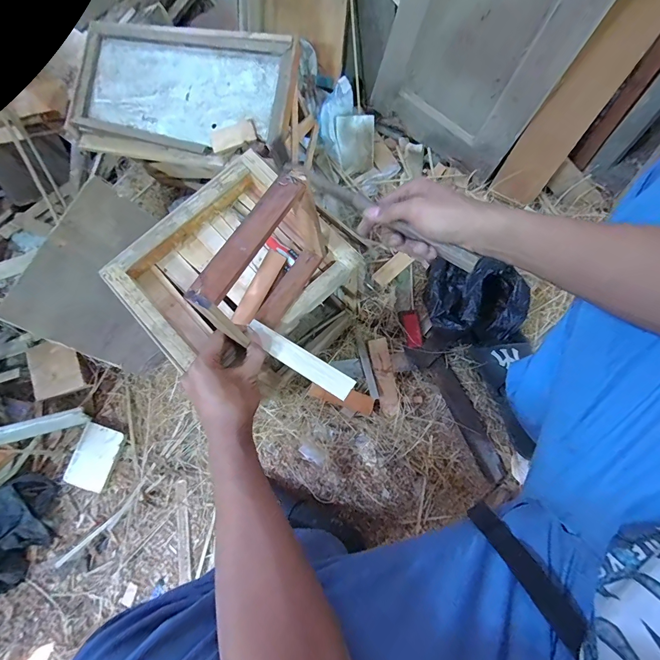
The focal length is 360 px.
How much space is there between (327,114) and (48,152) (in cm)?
65.5

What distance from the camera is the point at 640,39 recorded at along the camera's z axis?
0.635m

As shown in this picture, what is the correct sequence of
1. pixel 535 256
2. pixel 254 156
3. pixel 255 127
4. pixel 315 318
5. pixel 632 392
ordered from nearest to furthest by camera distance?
pixel 535 256, pixel 632 392, pixel 254 156, pixel 255 127, pixel 315 318

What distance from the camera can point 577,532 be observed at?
34.5 cm

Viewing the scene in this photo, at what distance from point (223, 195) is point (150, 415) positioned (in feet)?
1.612

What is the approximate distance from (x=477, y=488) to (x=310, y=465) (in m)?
0.320

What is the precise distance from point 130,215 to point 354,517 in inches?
27.38

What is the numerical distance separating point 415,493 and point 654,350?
445 millimetres

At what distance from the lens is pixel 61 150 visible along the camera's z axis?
859mm

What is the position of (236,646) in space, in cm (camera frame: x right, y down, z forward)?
(-6.2, 21.0, 23.8)

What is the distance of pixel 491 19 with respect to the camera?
628 millimetres

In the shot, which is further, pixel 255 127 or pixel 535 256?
pixel 255 127

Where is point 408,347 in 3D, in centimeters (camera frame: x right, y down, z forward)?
(15.8, 3.4, 71.7)

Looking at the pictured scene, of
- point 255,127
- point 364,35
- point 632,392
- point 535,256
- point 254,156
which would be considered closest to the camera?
point 535,256

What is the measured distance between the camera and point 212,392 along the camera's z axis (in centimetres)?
38.7

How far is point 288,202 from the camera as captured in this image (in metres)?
0.360

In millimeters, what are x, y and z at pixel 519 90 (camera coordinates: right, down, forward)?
(344, -434, 649)

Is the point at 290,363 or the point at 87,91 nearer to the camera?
the point at 290,363

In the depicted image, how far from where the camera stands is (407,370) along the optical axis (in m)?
0.722

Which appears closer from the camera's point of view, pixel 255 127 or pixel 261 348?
pixel 261 348

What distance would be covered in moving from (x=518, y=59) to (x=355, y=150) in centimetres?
36.0

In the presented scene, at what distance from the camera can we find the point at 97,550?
2.310 ft

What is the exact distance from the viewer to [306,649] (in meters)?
0.234
